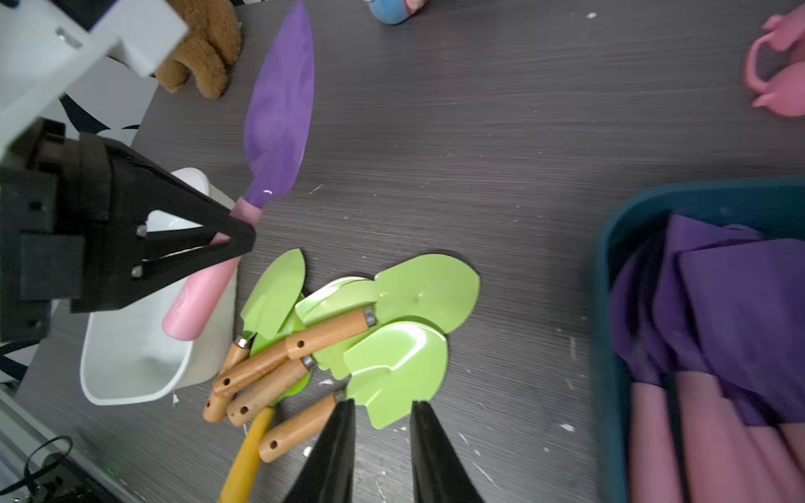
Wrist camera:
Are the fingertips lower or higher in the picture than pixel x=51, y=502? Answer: higher
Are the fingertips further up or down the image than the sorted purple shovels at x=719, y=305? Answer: down
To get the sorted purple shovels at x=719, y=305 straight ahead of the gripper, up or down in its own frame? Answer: down
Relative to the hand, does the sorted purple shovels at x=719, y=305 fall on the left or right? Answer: right
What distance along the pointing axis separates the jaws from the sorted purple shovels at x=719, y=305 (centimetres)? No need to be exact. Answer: around 9 centimetres
